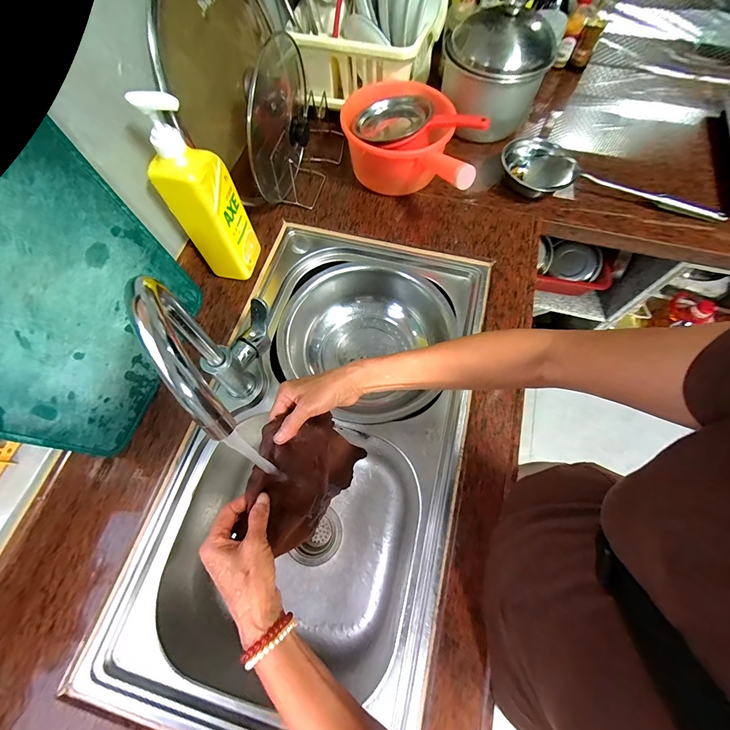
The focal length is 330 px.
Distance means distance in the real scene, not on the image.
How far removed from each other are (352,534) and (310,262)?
21.46 inches

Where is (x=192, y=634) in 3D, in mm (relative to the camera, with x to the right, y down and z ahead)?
(-241, 376, 460)

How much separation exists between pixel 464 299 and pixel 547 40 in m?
0.58

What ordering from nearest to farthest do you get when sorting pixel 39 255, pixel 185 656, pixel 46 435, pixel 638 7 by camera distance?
1. pixel 39 255
2. pixel 46 435
3. pixel 185 656
4. pixel 638 7

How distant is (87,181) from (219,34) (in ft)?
1.27

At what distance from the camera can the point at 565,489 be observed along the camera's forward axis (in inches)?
14.92

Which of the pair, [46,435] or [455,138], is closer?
[46,435]

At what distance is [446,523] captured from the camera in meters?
0.47

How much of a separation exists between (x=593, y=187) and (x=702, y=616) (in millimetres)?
807

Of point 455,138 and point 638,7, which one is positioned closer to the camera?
point 455,138

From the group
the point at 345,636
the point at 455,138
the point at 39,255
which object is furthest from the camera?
the point at 455,138

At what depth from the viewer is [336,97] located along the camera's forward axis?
2.429 ft

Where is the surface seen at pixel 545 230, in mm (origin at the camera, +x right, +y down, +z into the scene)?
(369, -276, 674)

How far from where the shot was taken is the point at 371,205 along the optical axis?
689mm

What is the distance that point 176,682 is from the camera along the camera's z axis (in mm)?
421

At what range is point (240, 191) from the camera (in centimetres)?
67.5

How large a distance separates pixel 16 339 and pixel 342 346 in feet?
1.58

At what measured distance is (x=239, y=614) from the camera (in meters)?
0.28

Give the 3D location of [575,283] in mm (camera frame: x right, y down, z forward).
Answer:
(629, -245, 987)

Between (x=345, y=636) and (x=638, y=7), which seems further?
(x=638, y=7)

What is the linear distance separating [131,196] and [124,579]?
21.29 inches

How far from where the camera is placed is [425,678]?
1.316 ft

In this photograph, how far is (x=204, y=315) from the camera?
589 millimetres
